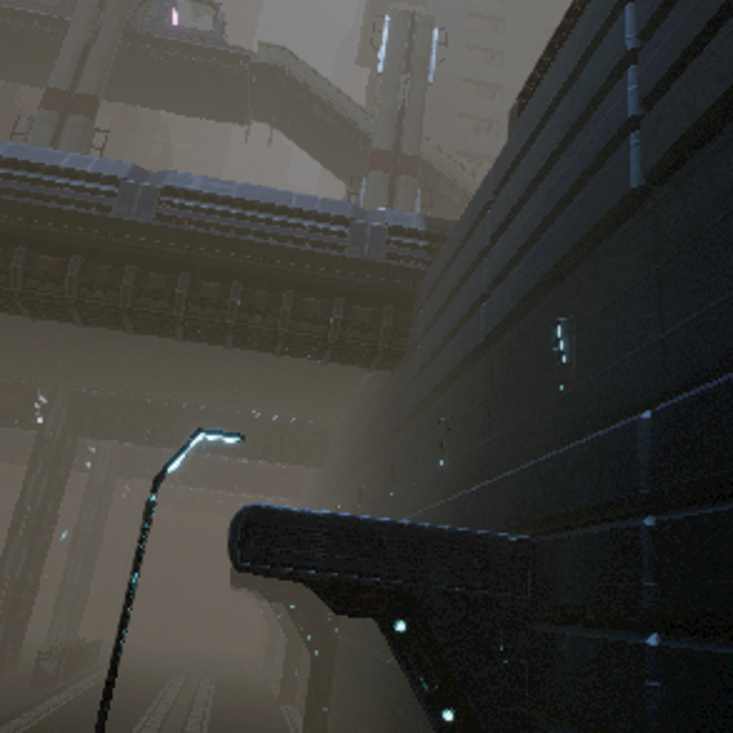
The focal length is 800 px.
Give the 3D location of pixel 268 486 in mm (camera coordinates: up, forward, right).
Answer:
(-7126, 54840, -6166)

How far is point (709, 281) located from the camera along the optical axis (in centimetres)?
701

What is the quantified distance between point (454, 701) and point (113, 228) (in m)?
14.9

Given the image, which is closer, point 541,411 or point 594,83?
point 594,83

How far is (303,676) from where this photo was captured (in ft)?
125

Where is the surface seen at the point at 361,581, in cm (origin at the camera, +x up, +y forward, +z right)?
(-230, 972, -2)

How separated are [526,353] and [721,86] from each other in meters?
5.92

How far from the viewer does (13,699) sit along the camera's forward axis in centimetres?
3140

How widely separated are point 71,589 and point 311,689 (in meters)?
32.5

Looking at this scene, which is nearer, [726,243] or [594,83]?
[726,243]

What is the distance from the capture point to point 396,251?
21.1m

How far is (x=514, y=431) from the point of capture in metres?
12.2

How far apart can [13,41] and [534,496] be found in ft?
119

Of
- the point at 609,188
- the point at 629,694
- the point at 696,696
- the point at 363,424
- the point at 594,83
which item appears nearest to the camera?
the point at 696,696

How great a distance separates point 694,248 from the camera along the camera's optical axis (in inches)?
288

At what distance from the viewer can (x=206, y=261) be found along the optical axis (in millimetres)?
20660

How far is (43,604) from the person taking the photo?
72884mm

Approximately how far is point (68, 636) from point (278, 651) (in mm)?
13169

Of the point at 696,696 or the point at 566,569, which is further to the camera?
the point at 566,569

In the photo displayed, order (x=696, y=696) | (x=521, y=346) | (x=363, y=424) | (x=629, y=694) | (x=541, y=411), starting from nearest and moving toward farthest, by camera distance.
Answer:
(x=696, y=696), (x=629, y=694), (x=541, y=411), (x=521, y=346), (x=363, y=424)

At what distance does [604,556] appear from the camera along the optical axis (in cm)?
820

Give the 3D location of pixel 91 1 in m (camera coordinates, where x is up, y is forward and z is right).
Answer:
(16.41, 33.93, -12.28)

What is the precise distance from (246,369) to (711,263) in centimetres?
2677
